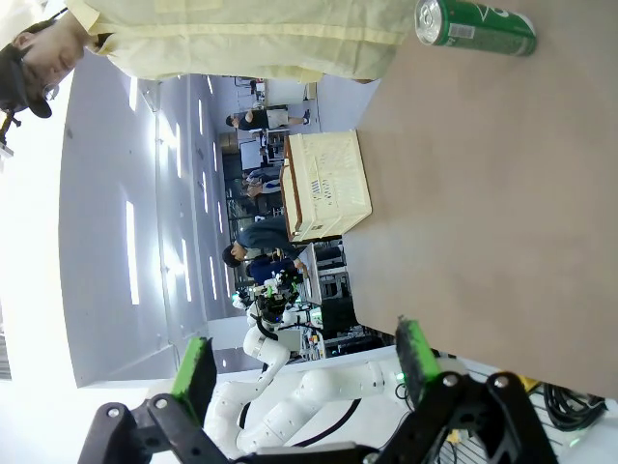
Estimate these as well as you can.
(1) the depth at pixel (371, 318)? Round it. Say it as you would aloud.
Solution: one hundred eight centimetres
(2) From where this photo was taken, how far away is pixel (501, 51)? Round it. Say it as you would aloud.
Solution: twenty-nine centimetres
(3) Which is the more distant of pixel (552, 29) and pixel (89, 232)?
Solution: pixel (89, 232)
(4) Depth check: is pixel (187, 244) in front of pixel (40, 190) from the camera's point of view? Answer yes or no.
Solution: no
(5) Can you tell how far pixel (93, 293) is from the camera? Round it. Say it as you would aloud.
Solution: two hundred twenty-five centimetres
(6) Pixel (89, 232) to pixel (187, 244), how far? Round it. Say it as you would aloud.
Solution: two hundred seventy-two centimetres
